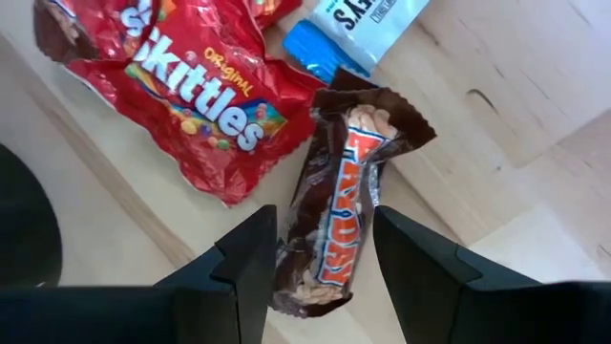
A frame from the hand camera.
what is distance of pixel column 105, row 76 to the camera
4.5 in.

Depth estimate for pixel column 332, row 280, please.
4.3 in.

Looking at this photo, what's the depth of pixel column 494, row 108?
4.3 in.

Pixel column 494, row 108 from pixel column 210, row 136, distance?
4.0 in.

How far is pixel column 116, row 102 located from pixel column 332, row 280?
4.1 in.

